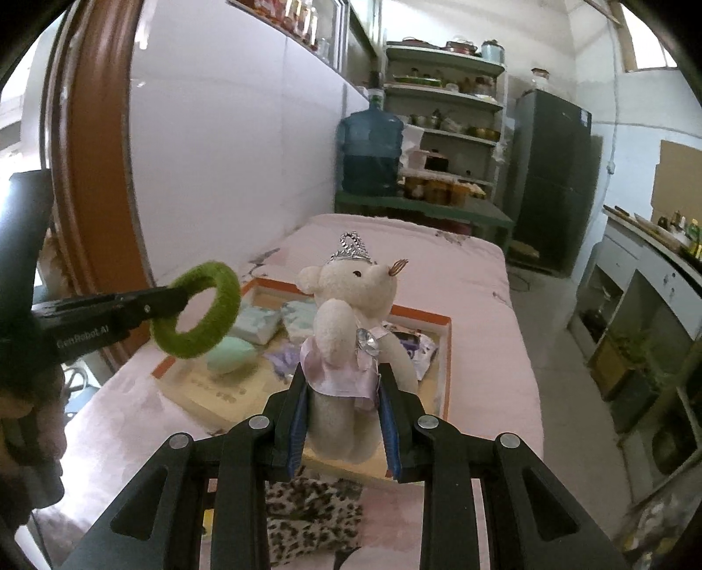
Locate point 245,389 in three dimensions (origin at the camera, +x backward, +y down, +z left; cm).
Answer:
(-26.6, 9.6, 10.9)

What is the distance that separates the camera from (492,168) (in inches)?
72.09

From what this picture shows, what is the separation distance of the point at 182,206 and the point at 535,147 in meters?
2.19

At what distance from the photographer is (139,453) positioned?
17.8 centimetres

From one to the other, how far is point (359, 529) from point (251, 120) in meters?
0.66

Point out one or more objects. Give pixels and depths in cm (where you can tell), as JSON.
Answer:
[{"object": "box", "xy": [447, 346], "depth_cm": 30.8}, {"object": "cream teddy bear", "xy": [351, 302]}, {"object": "leopard-print cloth", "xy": [307, 513], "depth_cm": 14.1}]

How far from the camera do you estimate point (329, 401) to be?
95 mm

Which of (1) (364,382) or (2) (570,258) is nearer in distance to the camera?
(1) (364,382)

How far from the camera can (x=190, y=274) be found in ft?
0.58

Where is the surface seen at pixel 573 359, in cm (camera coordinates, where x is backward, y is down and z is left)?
(-101.0, 31.1, -117.9)

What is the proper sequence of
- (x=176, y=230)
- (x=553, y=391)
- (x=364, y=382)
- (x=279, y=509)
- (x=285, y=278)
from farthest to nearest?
(x=553, y=391)
(x=285, y=278)
(x=176, y=230)
(x=279, y=509)
(x=364, y=382)

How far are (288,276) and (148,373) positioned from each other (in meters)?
0.29

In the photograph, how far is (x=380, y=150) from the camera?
3.421 feet

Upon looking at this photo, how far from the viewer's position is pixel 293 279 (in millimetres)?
470

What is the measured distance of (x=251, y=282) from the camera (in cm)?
39.4

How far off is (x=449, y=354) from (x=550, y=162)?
6.975 ft

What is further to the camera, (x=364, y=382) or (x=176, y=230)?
(x=176, y=230)

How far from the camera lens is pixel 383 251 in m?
0.58
